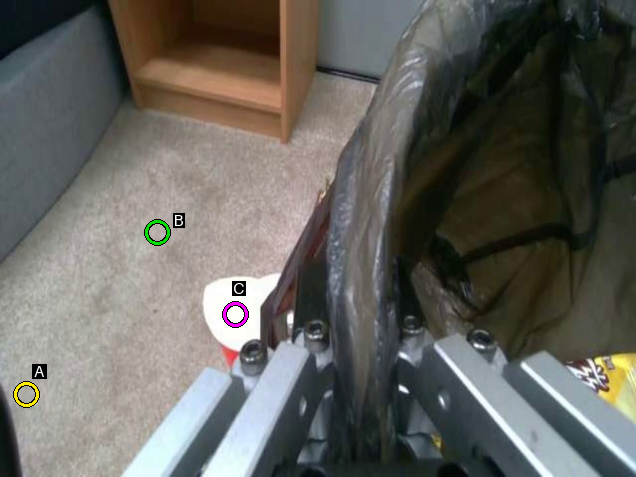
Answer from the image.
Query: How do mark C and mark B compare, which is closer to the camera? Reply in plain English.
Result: The nearer one is mark C.
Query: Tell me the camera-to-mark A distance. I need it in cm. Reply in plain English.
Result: Close to 45.1 cm.
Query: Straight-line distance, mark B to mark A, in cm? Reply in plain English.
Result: roughly 26.2 cm
